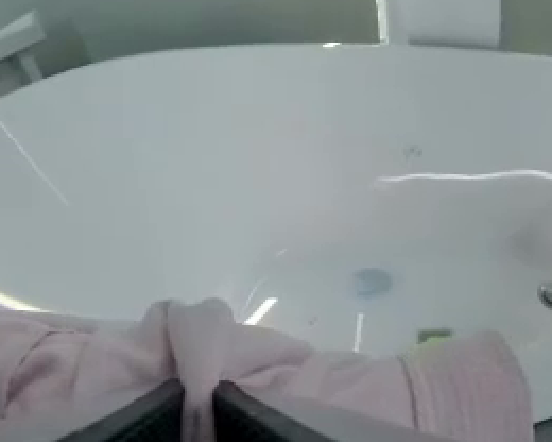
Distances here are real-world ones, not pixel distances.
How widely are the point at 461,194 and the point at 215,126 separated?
1.820ft

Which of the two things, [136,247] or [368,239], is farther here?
[368,239]

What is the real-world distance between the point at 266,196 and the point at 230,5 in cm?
49.0

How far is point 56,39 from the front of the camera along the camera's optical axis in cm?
72.1

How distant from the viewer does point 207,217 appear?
66.9cm

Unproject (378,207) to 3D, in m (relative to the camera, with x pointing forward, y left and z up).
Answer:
(0.721, -0.230, 0.031)

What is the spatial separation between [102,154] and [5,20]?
698 mm

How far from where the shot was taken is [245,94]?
2.046ft

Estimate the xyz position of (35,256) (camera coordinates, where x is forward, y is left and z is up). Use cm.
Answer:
(37.4, 34.0, -5.0)

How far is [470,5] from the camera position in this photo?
21.61 inches

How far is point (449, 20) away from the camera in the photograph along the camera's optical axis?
576 millimetres

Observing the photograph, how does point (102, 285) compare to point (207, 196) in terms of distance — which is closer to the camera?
point (102, 285)

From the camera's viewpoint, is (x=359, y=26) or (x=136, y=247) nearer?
(x=136, y=247)

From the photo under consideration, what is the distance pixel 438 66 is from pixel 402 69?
0.072 meters

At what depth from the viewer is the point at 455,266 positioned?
686mm

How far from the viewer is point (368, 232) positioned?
73.0 cm

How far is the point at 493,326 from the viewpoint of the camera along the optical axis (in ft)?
1.897

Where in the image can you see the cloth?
(77, 364)
